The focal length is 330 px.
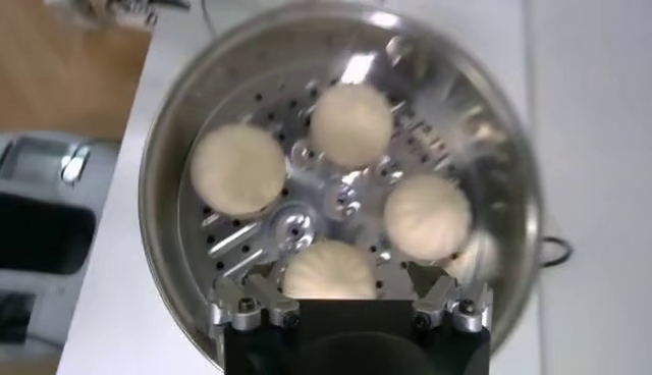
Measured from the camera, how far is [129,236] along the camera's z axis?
1.344 feet

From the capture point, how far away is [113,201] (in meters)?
0.416

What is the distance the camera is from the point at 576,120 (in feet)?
1.512

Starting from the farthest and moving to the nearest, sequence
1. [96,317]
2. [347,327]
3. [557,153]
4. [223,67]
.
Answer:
[557,153] > [96,317] > [223,67] > [347,327]

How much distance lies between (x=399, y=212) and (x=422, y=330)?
0.501 ft

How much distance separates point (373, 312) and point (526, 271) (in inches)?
6.66

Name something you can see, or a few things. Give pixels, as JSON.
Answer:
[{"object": "steamer", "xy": [172, 132]}]

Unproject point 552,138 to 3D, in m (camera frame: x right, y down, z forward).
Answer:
(0.336, -0.077, 0.499)

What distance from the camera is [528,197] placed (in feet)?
0.909

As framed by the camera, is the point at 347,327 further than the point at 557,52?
No

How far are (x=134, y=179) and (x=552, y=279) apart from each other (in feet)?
1.897

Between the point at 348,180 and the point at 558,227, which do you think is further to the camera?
the point at 558,227

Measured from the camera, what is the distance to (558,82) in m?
0.502

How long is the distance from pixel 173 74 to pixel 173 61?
22 millimetres

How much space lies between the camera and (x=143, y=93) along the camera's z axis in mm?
458

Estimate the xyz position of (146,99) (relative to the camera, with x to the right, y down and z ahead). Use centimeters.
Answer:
(-25.3, -12.3, 45.7)

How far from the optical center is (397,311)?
155mm

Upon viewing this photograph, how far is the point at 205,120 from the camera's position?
0.300 meters
